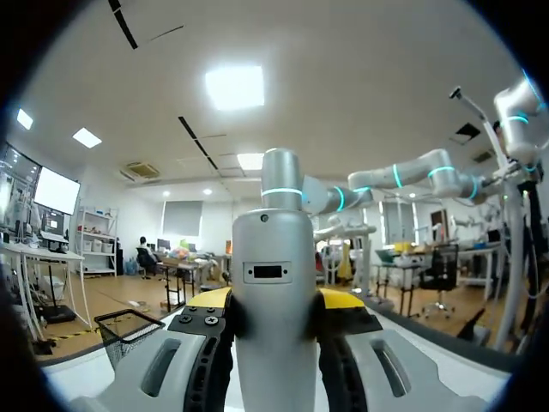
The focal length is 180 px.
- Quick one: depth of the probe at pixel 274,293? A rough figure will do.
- Close to 8 centimetres.
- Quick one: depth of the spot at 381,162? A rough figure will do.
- Close to 325 centimetres.
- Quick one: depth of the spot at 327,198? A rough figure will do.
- Close to 52 centimetres.
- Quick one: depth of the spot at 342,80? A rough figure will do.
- Close to 152 centimetres.
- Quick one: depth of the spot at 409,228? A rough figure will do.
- Close to 402 centimetres.
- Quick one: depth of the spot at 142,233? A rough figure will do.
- Close to 429 centimetres.
